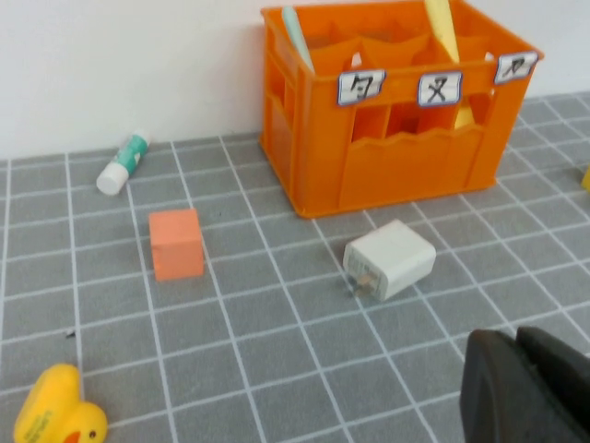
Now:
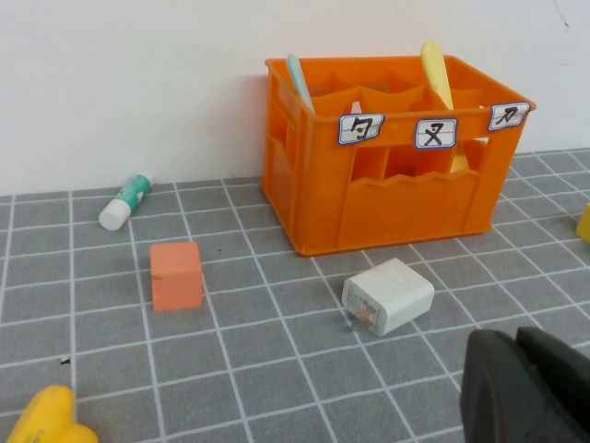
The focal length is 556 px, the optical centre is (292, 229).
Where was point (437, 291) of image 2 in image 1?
[439, 252]
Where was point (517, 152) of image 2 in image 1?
[524, 100]
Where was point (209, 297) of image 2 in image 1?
[211, 264]
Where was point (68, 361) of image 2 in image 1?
[73, 334]
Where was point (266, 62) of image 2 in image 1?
[262, 11]
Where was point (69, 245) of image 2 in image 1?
[68, 212]
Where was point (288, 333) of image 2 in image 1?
[289, 300]
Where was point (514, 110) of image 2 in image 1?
[521, 61]
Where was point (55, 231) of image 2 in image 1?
[53, 197]
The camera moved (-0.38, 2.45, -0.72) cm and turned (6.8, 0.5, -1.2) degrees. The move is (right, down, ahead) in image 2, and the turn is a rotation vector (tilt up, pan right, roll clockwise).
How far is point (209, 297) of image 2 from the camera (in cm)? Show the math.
In image 1: (211, 264)
Lens distortion: small
With the camera's turn undone = (211, 264) rotated by (-6.8, -0.5, 1.2) degrees = (203, 329)
Parallax in y = 329 - 297 = 32 px
Pixels from centre = 329 - 229 = 100 px
Depth = (focal length * move down - pixels from centre * move ahead) / parallax = (556 * 2.45 - 100 * (-0.72)) / 32 = (1362.2 - (-72)) / 32 = 1434.2 / 32 = 44.8 cm
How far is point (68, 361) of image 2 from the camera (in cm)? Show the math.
In image 1: (73, 334)
Lens distortion: small
With the camera's turn undone = (73, 334) rotated by (-6.8, -0.5, 1.2) degrees = (58, 400)
Parallax in y = 400 - 361 = 39 px
Pixels from centre = 400 - 229 = 171 px
Depth = (focal length * move down - pixels from centre * move ahead) / parallax = (556 * 2.45 - 171 * (-0.72)) / 39 = (1362.2 - (-123.12)) / 39 = 1485.32 / 39 = 38.1 cm
